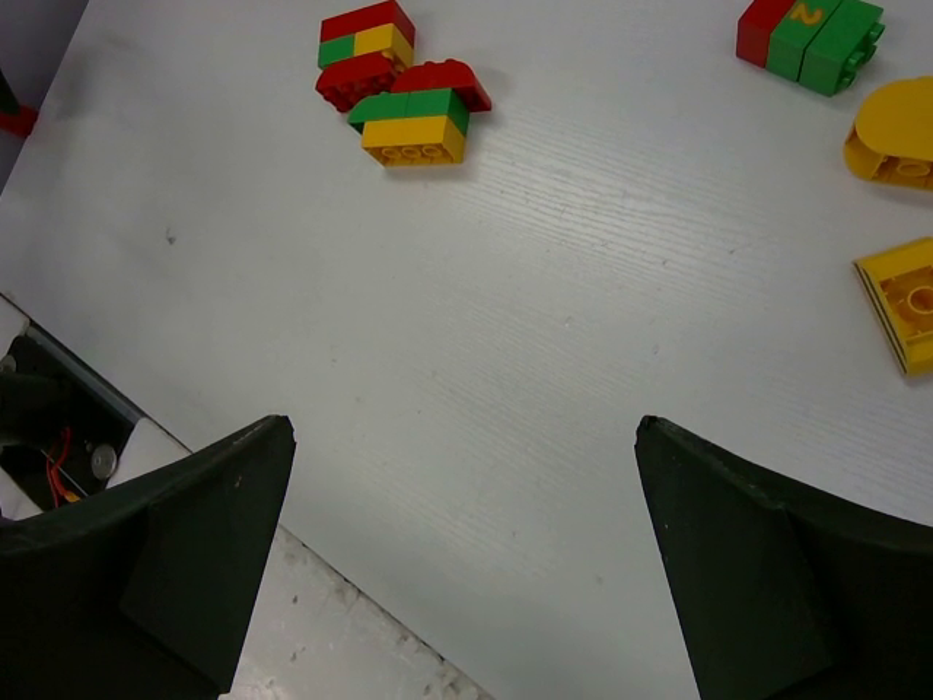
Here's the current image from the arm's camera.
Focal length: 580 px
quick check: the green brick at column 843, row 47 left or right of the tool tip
right

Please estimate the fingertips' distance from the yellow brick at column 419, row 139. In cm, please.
27.5

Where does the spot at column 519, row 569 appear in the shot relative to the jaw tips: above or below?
below

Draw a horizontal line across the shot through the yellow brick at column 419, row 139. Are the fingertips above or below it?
below

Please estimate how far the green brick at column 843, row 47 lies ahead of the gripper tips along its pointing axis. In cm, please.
21.5

